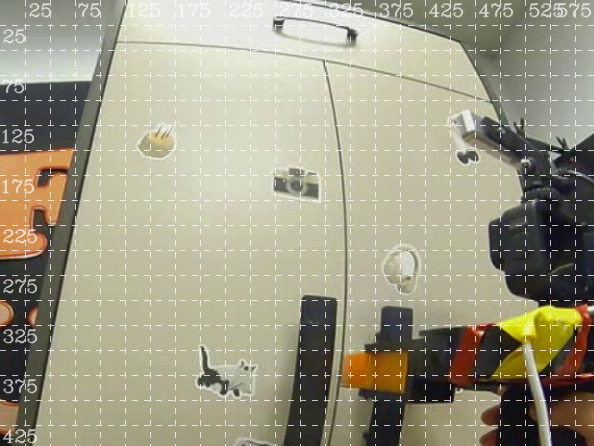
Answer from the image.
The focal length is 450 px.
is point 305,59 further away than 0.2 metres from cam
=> yes
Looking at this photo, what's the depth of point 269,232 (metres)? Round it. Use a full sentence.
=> The range from the camera to point 269,232 is 0.41 metres.
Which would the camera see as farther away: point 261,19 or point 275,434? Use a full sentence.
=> Between point 261,19 and point 275,434, the object deeper in the scene is point 261,19.
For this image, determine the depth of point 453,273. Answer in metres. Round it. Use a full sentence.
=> The scene depth at point 453,273 is 0.45 metres.
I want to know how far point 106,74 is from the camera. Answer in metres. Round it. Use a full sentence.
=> The scene depth at point 106,74 is 0.46 metres.
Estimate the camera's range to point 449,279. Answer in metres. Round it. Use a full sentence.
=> Measured from the camera, point 449,279 is 0.45 metres away.
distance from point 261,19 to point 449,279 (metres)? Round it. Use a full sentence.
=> Measured point to point, point 261,19 and point 449,279 are 0.44 metres apart.
